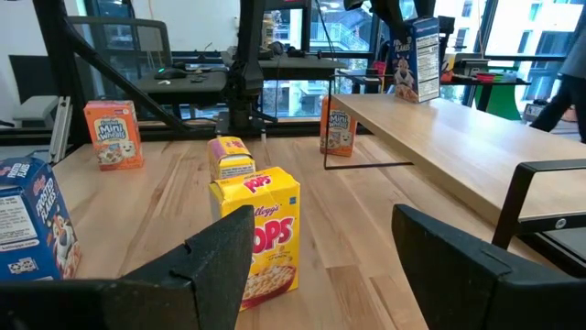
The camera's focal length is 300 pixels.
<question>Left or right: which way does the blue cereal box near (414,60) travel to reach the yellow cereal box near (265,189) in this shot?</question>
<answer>left</answer>
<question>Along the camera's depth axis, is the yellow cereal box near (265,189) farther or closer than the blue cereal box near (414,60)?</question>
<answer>closer</answer>
